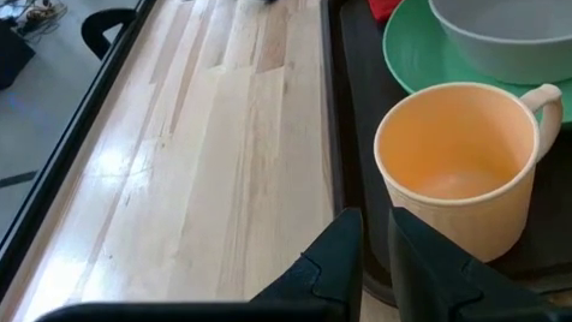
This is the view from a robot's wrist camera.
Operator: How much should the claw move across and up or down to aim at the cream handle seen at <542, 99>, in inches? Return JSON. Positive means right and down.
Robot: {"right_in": 4.3, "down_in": -0.4}
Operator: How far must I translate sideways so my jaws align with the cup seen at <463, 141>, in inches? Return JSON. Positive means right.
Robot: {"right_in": 2.7}
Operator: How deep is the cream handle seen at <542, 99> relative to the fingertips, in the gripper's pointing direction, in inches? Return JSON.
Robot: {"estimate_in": 5.3}
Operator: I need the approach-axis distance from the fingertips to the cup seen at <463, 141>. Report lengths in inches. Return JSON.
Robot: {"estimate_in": 6.1}
